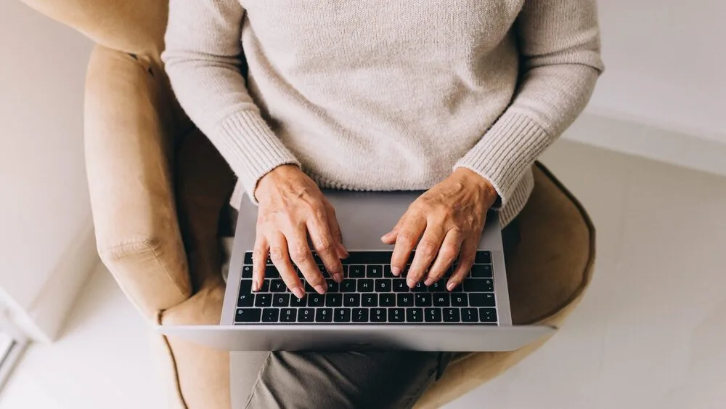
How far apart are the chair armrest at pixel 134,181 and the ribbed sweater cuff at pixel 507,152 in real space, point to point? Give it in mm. 366
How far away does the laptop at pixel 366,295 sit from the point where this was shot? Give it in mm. 787
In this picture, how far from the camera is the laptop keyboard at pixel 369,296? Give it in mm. 785
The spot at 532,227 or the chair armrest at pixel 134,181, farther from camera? spot at 532,227
